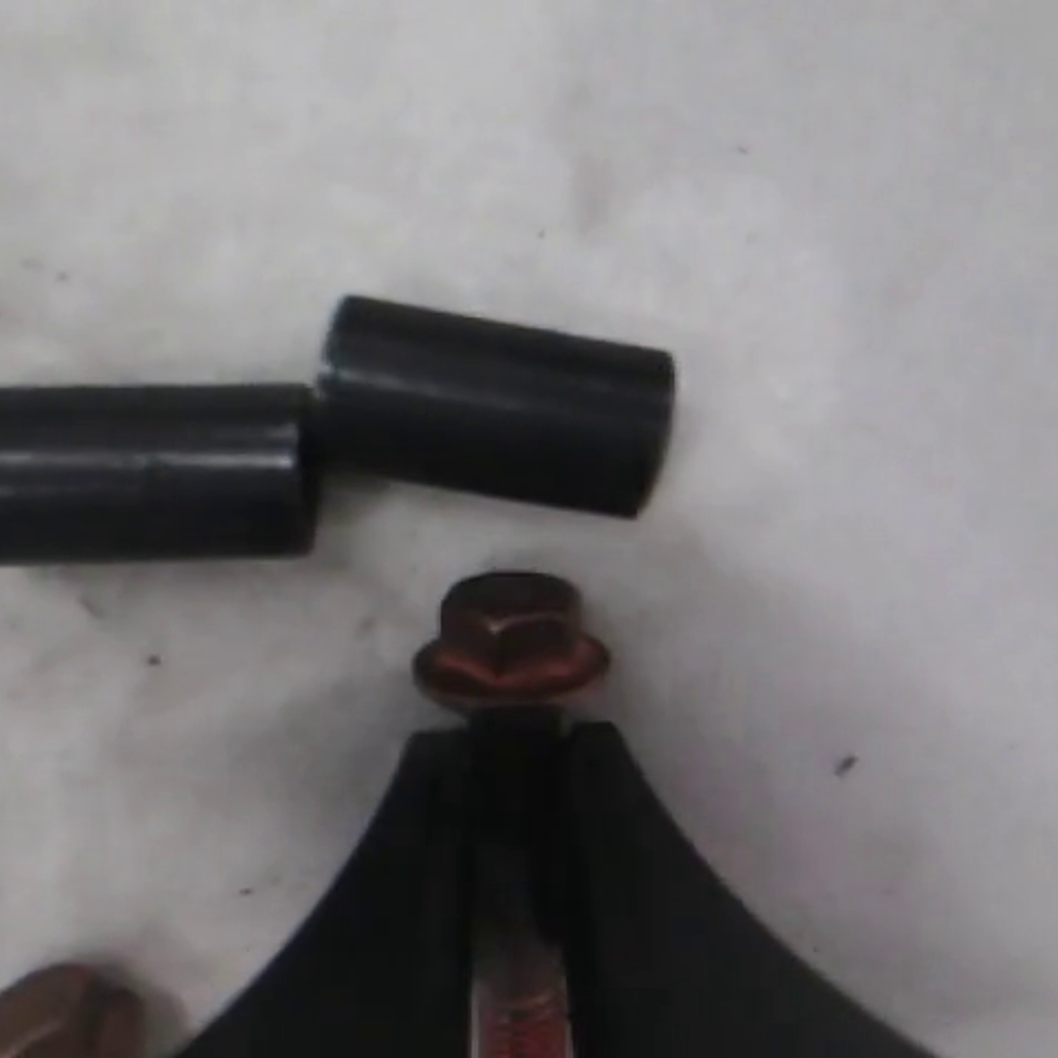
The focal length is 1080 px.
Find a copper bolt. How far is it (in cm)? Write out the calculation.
Position in the image: (512, 649)
Opposite edges: (426, 643), (591, 633)
Size in the image = sqrt((591 - 426)**2 + (643 - 633)**2) = 165 px
Actual size ~ 1.6 cm
Depth = focal length * actual size / size in the image = 1080 * 1.6 / 165 = 10.5 cm
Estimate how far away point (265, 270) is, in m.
0.098
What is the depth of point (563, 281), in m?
0.099
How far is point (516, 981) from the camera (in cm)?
10.7
